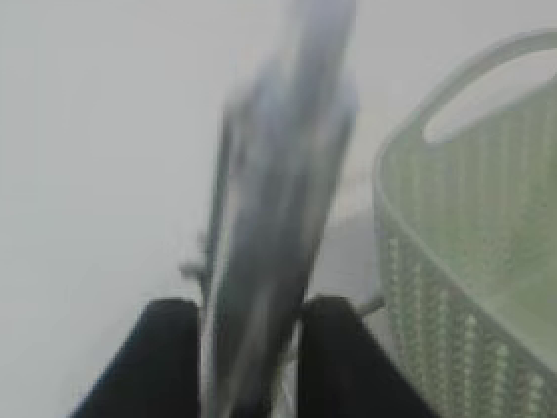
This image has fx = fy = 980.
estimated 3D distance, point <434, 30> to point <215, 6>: 12 centimeters
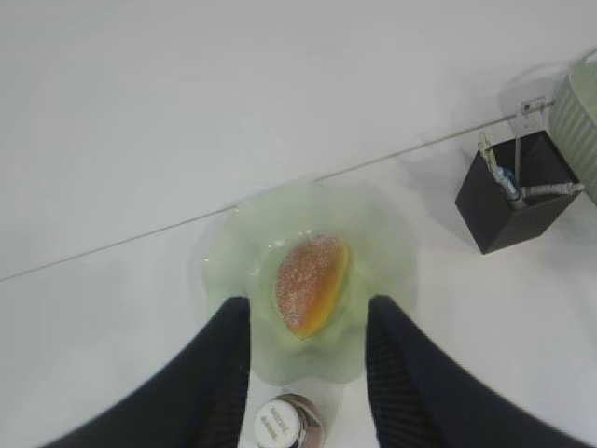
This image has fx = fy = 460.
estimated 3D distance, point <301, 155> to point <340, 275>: 19 centimeters
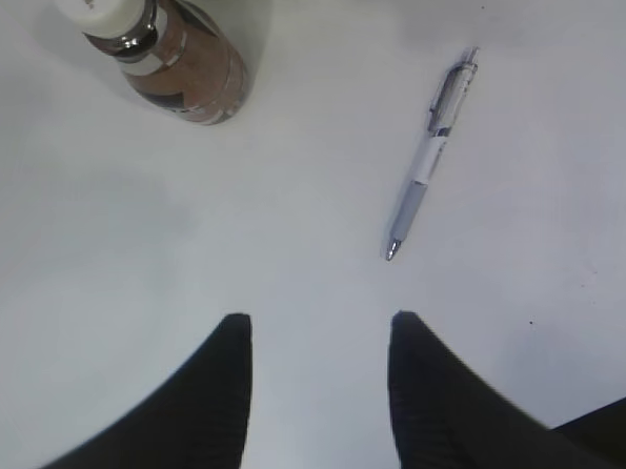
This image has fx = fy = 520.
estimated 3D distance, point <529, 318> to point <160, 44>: 28 centimeters
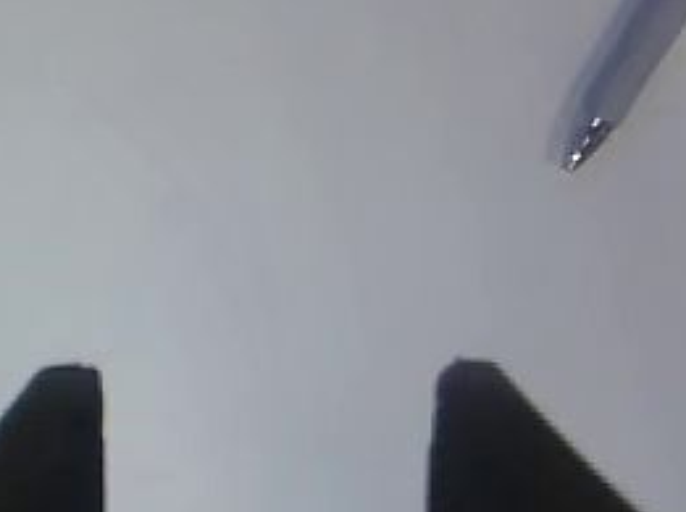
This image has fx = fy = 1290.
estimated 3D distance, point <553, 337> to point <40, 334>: 14 centimeters
